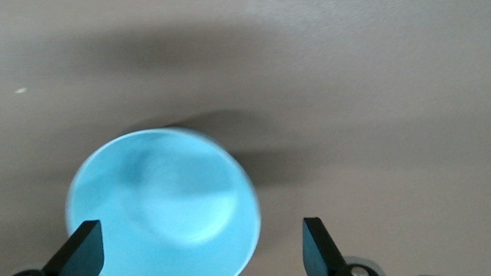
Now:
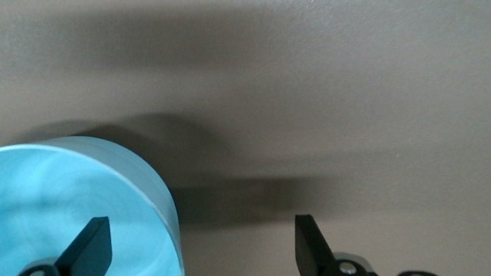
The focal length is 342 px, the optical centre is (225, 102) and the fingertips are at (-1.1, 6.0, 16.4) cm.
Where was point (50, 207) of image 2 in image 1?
[146, 182]
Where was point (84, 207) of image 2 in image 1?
[172, 181]
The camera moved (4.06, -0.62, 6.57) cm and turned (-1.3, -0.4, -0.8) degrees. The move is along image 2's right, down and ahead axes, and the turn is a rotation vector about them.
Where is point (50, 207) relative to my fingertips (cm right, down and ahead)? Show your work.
Same point in image 1: (146, 182)
Lens distortion: small
Corrected for the turn = (146, 182) rotated by (1.3, 0.4, 0.8) degrees = (148, 173)
Shift in x = 148 - 50 = 98 px
Pixels from centre = 148 - 225 = -77 px
Depth = (focal length × move right - pixels from centre × move ahead) / shift = (342 × 4.06 - (-77) × 6.57) / 98 = (1388.52 - (-505.89)) / 98 = 1894.41 / 98 = 19.3 cm
Right of the camera ≈ -10.0 cm
Down from the camera ≈ 6.1 cm
Offset = (right, down, depth) - fingertips = (-10.0, 6.1, 19.3) - (-1.1, 6.0, 16.4) = (-8.9, 0.1, 2.9) cm
If I closed now, would that point be between the fingertips? no
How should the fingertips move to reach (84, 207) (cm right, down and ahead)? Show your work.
Same point in image 1: (172, 181)
Lens distortion: small
Corrected for the turn = (172, 181) rotated by (1.3, 0.4, 0.8) degrees = (174, 172)
Shift in x = 174 - 84 = 90 px
Pixels from centre = 174 - 225 = -51 px
Depth = (focal length × move right - pixels from centre × move ahead) / shift = (342 × 4.06 - (-51) × 6.57) / 90 = (1388.52 - (-335.07)) / 90 = 1723.59 / 90 = 19.2 cm
Right of the camera = (x - centre x) × depth / focal length = (84 - 225) × 19.2 / 342 = -7.9 cm
Down from the camera = (y - centre y) × depth / focal length = (207 - 102) × 19.2 / 342 = 5.9 cm
Offset = (right, down, depth) - fingertips = (-7.9, 5.9, 19.2) - (-1.1, 6.0, 16.4) = (-6.8, -0.1, 2.8) cm
If I closed now, would that point be between the fingertips? no
